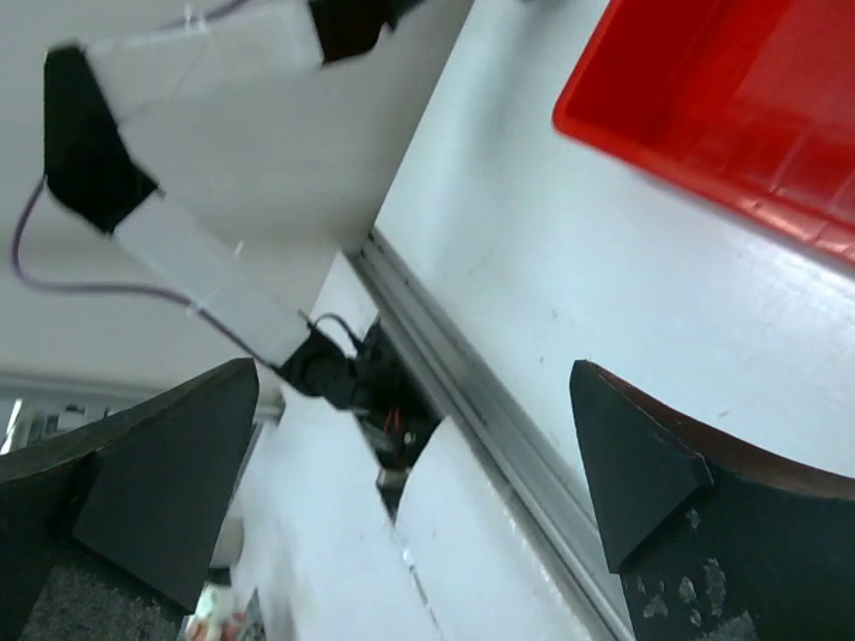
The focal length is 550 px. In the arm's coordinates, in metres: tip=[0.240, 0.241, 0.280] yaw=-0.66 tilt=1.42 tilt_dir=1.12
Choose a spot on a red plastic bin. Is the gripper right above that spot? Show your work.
Red plastic bin: pixel (722, 78)
Spot straight below the gripper: (827, 462)
Gap right in the image ≈ 0.009 m (measured in the arm's xy plane; from this camera angle, the point appears left of the landing spot)
Gap up in the image ≈ 0.259 m
Image right, in the arm's axes = (cos(yaw), sin(yaw)) = (cos(-0.66), sin(-0.66)) = (0.790, -0.613)
Image up, in the arm's axes = (-sin(yaw), cos(yaw)) = (0.613, 0.790)
Move = gap right × image right + gap up × image up = 0.009 × (0.790, -0.613) + 0.259 × (0.613, 0.790) = (0.166, 0.199) m
New position = tip + move = (0.240, 0.241) + (0.166, 0.199) = (0.406, 0.440) m
Distance to move = √(0.166² + 0.199²) = 0.259 m
Lined up (within 0.02 m)? 0.259 ≥ 0.02, so no
